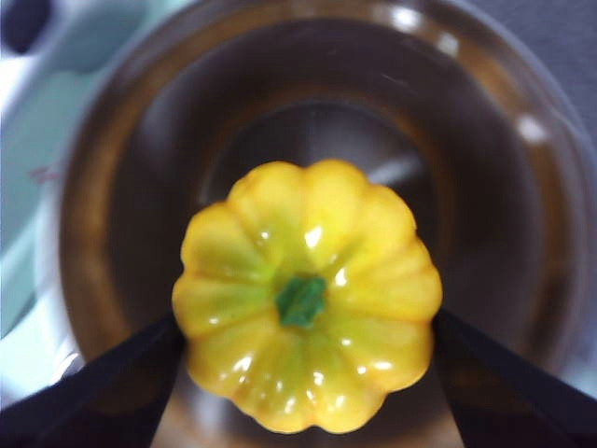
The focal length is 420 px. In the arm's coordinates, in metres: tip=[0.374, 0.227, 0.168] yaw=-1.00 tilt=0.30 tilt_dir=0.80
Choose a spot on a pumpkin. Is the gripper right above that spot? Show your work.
Pumpkin: pixel (309, 295)
Going straight down, the gripper lands at: (309, 323)
Offset right in the picture ≈ 0.002 m
Offset up in the picture ≈ 0.016 m
Picture right, in the arm's axes = (cos(yaw), sin(yaw)) = (cos(-1.00), sin(-1.00)) = (0.540, -0.841)
Picture up, in the arm's axes = (-sin(yaw), cos(yaw)) = (0.841, 0.540)
Move = offset right × picture right + offset up × picture up = 0.002 × (0.540, -0.841) + 0.016 × (0.841, 0.540) = (0.015, 0.007) m
Goal = tip + move = (0.374, 0.227) + (0.015, 0.007) = (0.389, 0.234) m
Distance to move = √(0.015² + 0.007²) = 0.017 m
Lined up (within 0.02 m)? 0.017 < 0.02, so yes
